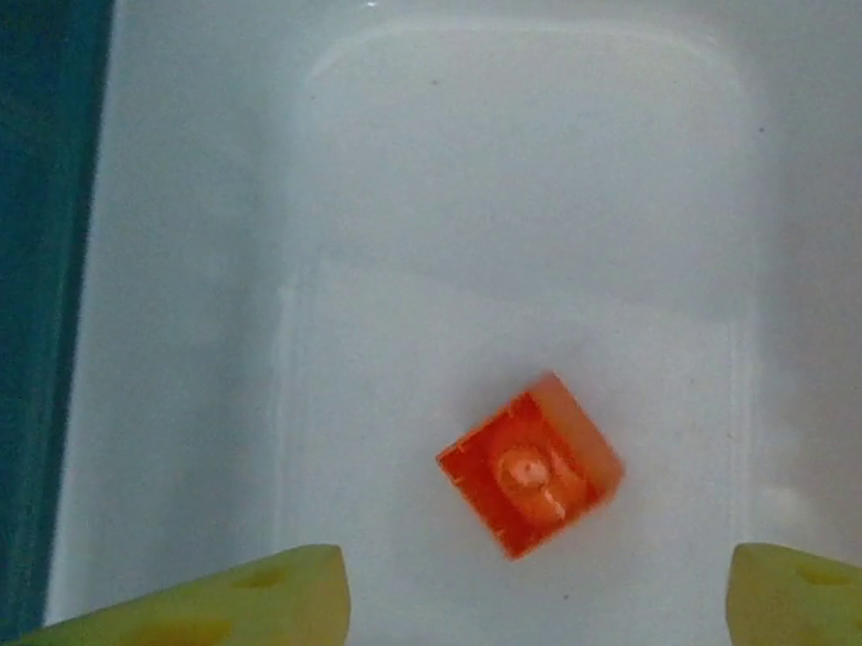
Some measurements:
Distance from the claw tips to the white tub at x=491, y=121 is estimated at 132 millimetres.
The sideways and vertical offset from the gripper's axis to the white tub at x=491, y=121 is 12 millimetres to the left and 43 millimetres up.
